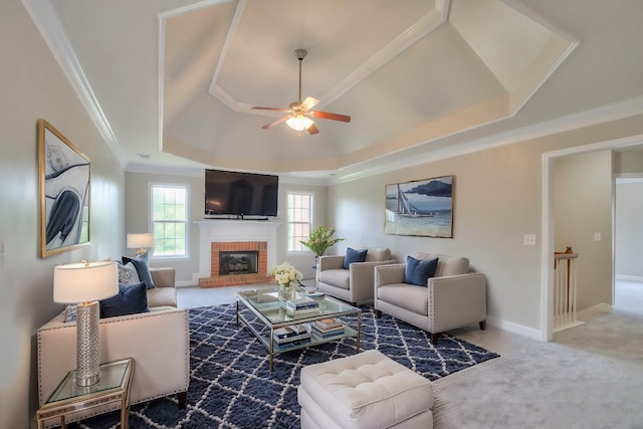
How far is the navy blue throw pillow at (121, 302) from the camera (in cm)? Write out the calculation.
Endpoints: (99, 302), (147, 298)
True size ≈ 35.0 cm
Size in the image = sqrt((147 - 99)^2 + (302 - 298)^2) = 48 px
Focal length ≈ 310 px
Distance = focal length * true size / size in the image = 310 * 35.0 / 48 = 226.0 cm
